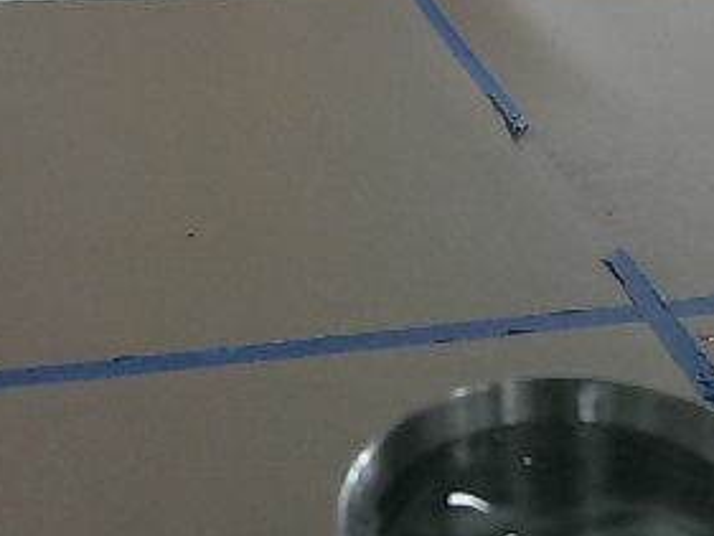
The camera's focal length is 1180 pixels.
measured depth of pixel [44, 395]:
34 cm.
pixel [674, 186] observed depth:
46 cm.
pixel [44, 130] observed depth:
52 cm.
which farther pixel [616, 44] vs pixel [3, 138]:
Pixel [616, 44].
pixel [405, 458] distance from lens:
14 cm.
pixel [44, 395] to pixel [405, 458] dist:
22 cm.
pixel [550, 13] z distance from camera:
67 cm.
